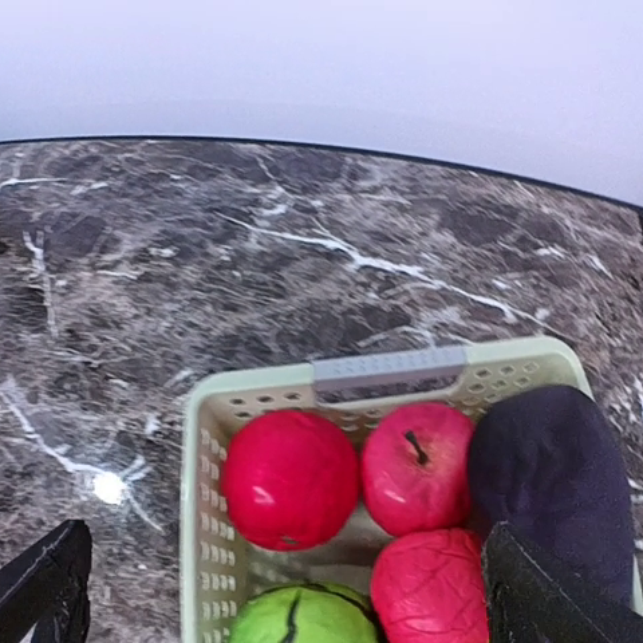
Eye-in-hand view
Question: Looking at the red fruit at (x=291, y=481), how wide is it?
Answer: 69 millimeters

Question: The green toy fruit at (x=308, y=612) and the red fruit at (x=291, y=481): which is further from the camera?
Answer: The red fruit

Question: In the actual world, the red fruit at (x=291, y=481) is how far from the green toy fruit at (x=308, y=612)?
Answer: 63 millimeters

